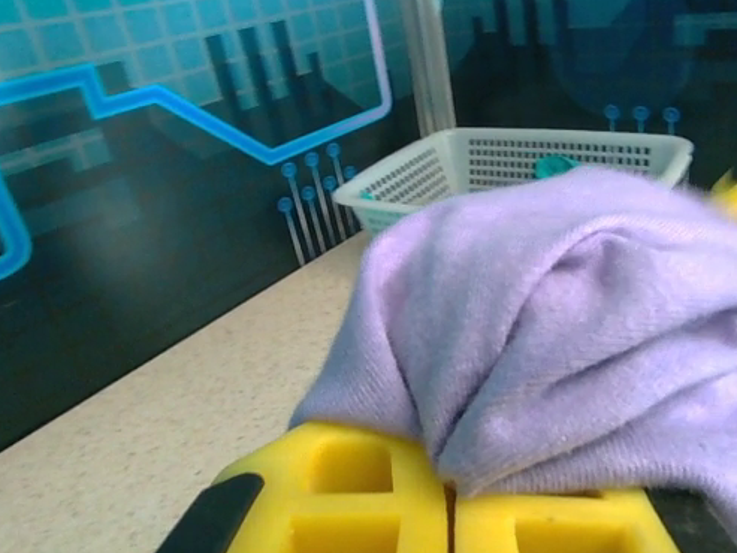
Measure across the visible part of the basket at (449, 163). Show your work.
Actual span ≈ 39.7 cm
Opposite edges: (334, 194), (680, 139)
Span in pixels = √((680 − 334)² + (194 − 139)²) = 350 px
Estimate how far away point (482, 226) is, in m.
0.082
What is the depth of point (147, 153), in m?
0.571
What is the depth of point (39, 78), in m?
0.493
